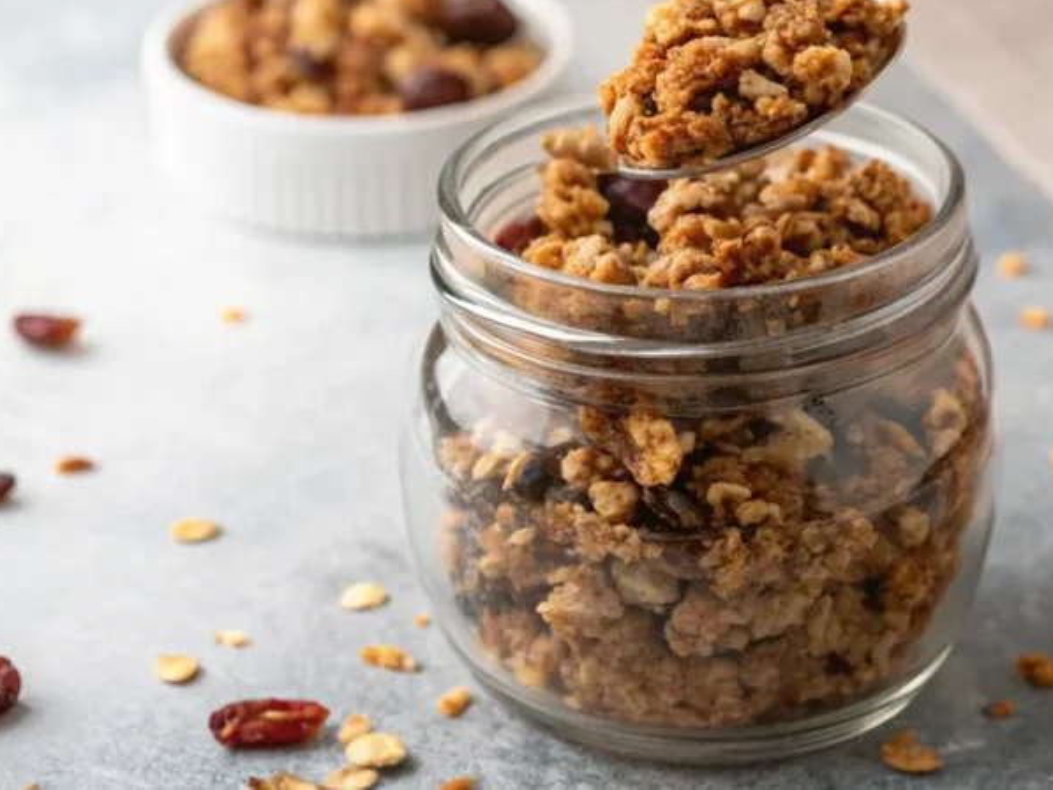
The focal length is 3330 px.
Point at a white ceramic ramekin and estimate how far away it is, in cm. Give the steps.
Pixel: (332, 145)
Edges: (166, 171), (570, 59)
Size in the image = √((570 − 166)² + (171 − 59)²) = 419 px
True size ≈ 8.1 cm
Depth = focal length × true size / size in the image = 3330 × 8.1 / 419 = 64.4 cm
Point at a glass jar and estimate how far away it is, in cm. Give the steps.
Pixel: (701, 473)
Edges: (408, 429), (988, 515)
Size in the image = √((988 − 408)² + (515 − 429)²) = 586 px
True size ≈ 8.4 cm
Depth = focal length × true size / size in the image = 3330 × 8.4 / 586 = 47.7 cm
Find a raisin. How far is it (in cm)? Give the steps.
Pixel: (267, 723)
Edges: (209, 727), (327, 718)
Size in the image = √((327 − 209)² + (727 − 718)²) = 118 px
True size ≈ 1.7 cm
Depth = focal length × true size / size in the image = 3330 × 1.7 / 118 = 48.0 cm
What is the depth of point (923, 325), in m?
0.487
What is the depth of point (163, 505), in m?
0.550
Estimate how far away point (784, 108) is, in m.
0.475
